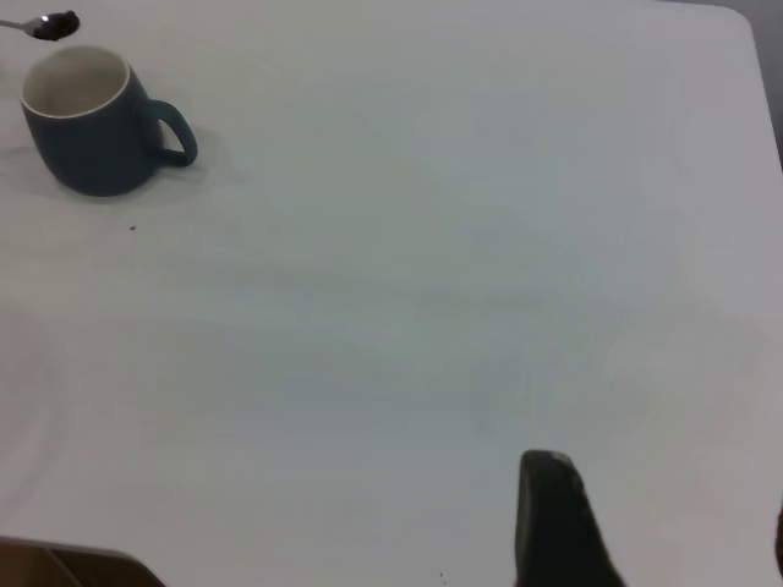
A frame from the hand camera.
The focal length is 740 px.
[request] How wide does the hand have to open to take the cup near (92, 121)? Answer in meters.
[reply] 0.090 meters
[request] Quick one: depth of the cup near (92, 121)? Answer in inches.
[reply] 21.3 inches
